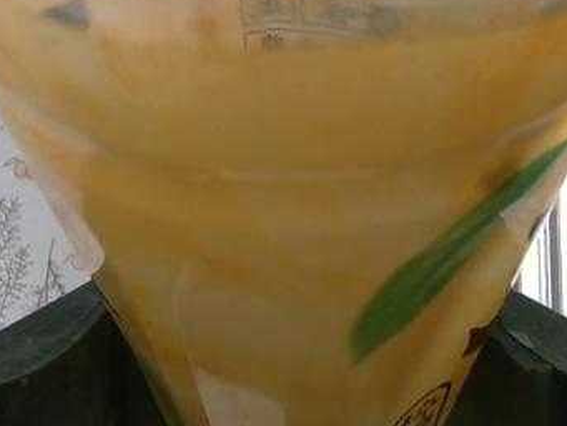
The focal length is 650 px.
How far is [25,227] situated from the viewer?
14.45 inches

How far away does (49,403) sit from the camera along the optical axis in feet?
0.241

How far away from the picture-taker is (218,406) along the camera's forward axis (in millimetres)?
86

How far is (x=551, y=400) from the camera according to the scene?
2.74 inches

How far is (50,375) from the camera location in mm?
74

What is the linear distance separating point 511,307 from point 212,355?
0.049 meters

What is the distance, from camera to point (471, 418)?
99mm

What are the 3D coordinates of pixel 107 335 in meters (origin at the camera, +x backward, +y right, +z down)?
(-0.092, -0.024, 0.017)

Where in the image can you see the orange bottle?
(305, 178)

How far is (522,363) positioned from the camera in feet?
0.255

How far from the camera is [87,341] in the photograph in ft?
0.280

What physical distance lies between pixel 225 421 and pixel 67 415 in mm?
21

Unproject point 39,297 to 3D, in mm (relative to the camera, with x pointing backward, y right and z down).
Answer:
(-363, -134, 46)
